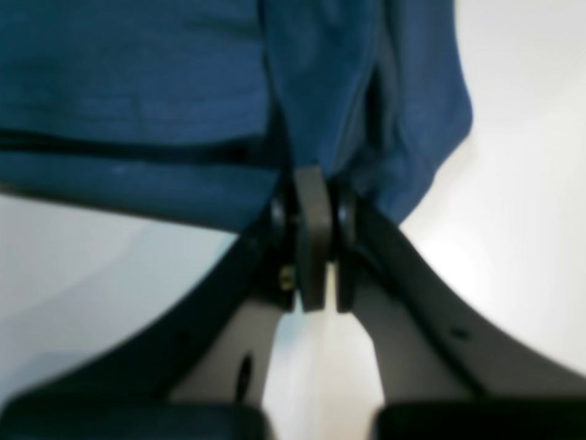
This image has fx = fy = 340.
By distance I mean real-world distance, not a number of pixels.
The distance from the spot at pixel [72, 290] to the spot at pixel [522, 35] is 185 millimeters.
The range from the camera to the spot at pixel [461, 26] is 119 millimeters.
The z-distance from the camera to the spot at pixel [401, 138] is 114 millimeters.
